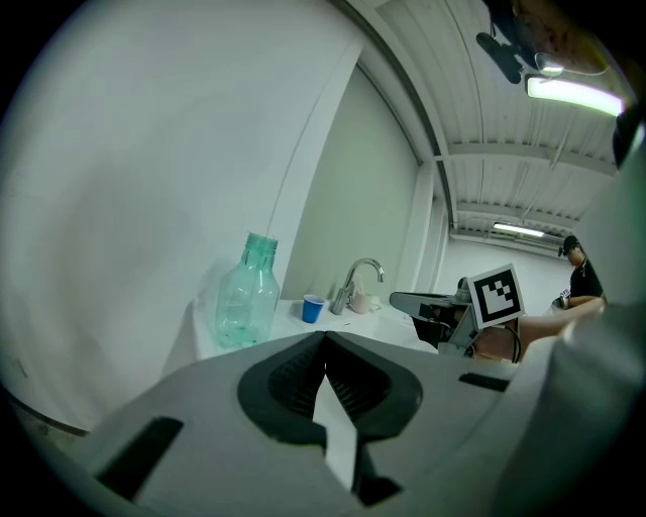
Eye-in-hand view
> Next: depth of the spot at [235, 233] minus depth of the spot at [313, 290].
approx. -0.400 m
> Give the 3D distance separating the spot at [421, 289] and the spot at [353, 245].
approx. 2.088 m
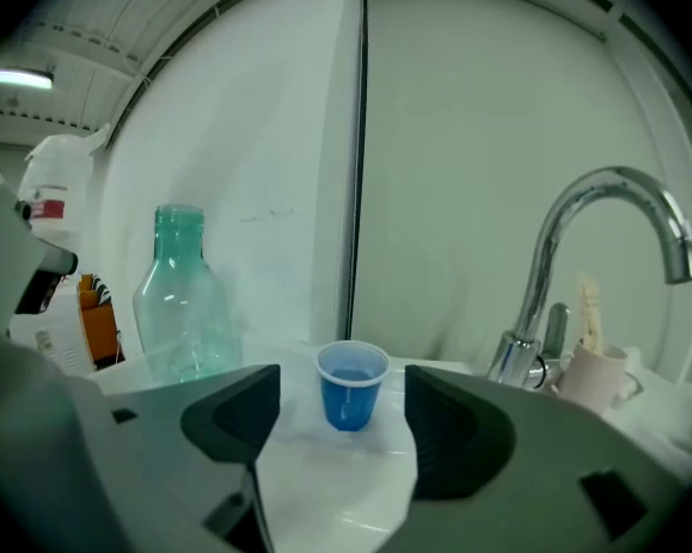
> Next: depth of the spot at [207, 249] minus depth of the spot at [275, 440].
approx. 0.170 m
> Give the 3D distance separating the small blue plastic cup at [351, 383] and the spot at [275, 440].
approx. 0.115 m
